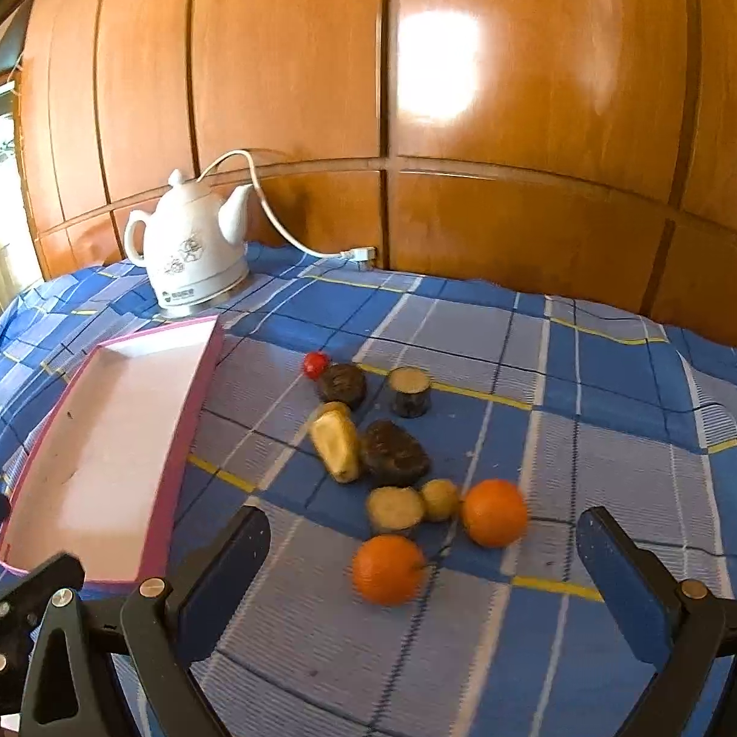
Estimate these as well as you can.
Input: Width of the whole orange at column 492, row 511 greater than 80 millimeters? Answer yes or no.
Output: No
